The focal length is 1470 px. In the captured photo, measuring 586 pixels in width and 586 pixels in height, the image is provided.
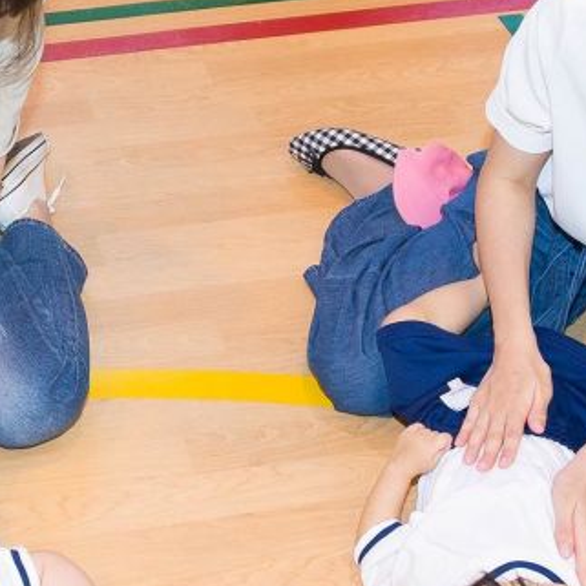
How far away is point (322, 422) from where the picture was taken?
2.29m

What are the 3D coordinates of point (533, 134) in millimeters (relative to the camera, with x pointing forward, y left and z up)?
(2066, -334, 221)

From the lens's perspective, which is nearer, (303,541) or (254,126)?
(303,541)

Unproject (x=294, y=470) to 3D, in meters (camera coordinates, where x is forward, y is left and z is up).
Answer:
(2.22, 0.00, -0.27)

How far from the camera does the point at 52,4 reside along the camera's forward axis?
10.1ft

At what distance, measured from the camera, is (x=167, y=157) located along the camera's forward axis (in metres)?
2.72

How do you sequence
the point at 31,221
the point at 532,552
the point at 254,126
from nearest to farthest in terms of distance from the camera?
the point at 532,552 → the point at 31,221 → the point at 254,126

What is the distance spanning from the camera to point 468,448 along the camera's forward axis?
2034 mm

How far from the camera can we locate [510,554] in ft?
6.30

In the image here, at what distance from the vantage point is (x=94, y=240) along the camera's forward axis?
101 inches

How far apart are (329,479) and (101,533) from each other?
354 mm

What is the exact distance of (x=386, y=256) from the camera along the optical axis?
2.35m

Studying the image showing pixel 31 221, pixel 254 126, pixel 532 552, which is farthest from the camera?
pixel 254 126

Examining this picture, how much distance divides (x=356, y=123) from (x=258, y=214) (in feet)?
1.06

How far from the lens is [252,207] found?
264cm

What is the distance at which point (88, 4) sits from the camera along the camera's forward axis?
10.1 feet

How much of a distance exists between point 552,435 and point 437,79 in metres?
1.04

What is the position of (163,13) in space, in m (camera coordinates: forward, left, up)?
(3.06, 0.27, 0.58)

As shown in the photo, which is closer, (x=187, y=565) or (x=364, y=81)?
(x=187, y=565)

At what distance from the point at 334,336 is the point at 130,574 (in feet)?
1.58

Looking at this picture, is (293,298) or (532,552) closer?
(532,552)

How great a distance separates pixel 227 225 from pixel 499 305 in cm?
65

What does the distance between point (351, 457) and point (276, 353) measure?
241 mm
